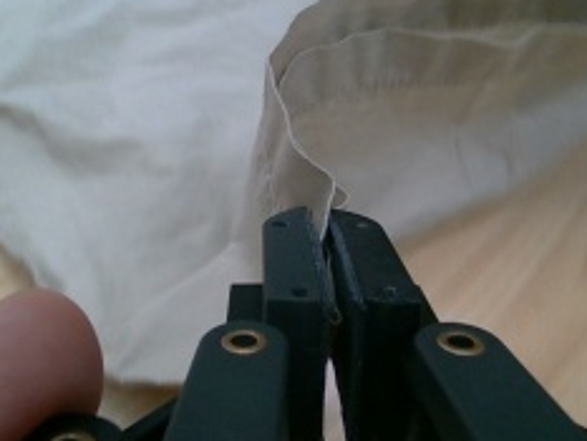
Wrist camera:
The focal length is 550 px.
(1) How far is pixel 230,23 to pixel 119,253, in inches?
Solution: About 5.2 in apart.
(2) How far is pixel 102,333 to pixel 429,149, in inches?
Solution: About 5.1 in apart.
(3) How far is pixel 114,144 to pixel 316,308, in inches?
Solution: About 5.6 in apart.
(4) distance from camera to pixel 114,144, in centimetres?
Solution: I'd estimate 19.5 cm.
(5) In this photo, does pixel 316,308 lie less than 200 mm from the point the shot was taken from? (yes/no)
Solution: yes
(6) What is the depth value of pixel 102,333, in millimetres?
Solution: I'd estimate 147 mm.
